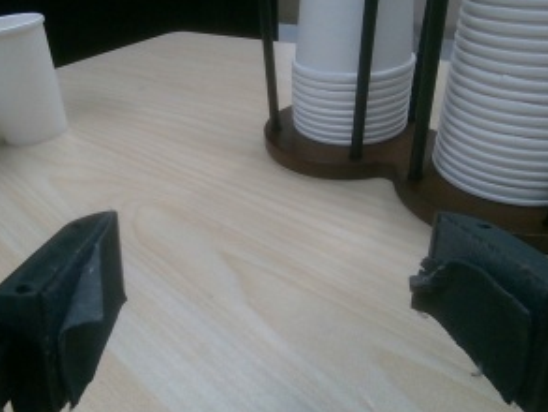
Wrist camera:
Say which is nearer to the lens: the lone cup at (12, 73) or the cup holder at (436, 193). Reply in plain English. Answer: Checking the lone cup at (12, 73) against the cup holder at (436, 193), the one with less depth is the cup holder.
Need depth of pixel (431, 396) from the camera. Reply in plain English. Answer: The estimated depth of pixel (431, 396) from the camera is 0.140 metres.
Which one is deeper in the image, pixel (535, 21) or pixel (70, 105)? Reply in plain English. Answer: Of pixel (70, 105) and pixel (535, 21), the more remote from the camera is pixel (70, 105).
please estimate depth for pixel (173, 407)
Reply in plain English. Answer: The distance from the camera to pixel (173, 407) is 0.138 metres.
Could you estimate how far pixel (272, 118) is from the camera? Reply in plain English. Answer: Measured from the camera, pixel (272, 118) is 0.278 metres away.
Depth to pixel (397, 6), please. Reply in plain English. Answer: Pixel (397, 6) appears at a camera distance of 0.219 metres.
